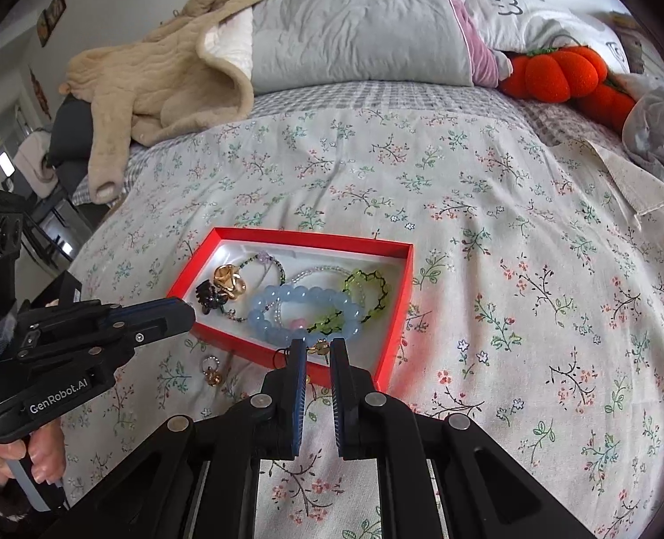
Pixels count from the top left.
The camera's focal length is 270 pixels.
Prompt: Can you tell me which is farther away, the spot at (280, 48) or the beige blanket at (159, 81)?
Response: The beige blanket at (159, 81)

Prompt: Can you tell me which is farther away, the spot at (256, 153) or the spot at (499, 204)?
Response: The spot at (256, 153)

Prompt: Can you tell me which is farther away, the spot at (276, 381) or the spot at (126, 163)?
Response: The spot at (126, 163)

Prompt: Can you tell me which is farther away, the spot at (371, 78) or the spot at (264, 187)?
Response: The spot at (371, 78)

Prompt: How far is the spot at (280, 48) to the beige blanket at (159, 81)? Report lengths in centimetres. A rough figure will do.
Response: 50 cm

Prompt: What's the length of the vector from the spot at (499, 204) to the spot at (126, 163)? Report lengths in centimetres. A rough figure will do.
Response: 101 cm

